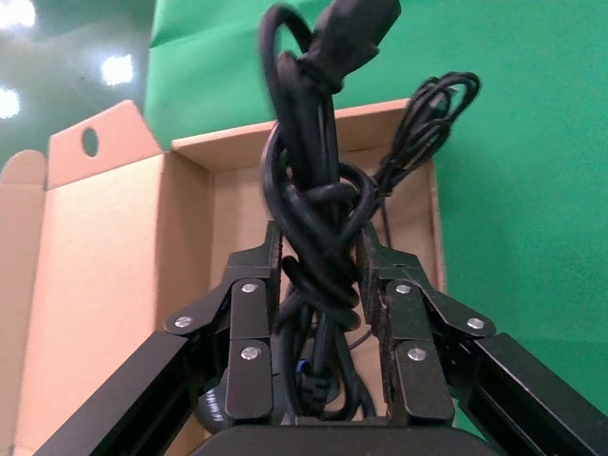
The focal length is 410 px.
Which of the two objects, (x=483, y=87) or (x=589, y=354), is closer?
(x=589, y=354)

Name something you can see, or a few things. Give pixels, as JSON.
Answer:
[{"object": "mouse", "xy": [211, 410]}, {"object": "power cord", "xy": [316, 218]}]

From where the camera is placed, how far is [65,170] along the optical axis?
0.396 meters

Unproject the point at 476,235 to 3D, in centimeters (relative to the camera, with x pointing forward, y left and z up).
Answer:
(26.2, -10.9, -0.5)

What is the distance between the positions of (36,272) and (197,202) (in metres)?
0.188

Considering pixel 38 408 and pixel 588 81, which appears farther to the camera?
pixel 38 408

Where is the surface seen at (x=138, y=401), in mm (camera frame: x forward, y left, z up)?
(86, 35, -37)

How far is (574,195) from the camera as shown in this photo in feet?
0.813

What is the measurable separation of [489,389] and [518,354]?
0.011m

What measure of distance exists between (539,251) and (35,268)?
0.427 metres

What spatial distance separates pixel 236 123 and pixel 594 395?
1.002 ft

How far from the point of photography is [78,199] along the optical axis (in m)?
0.378

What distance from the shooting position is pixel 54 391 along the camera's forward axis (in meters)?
0.345

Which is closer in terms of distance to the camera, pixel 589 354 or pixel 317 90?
pixel 317 90

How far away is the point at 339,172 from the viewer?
16.3 cm

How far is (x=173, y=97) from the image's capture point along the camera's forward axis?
0.379 meters

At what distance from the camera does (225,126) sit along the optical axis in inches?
13.79

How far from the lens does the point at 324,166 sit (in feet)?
0.502
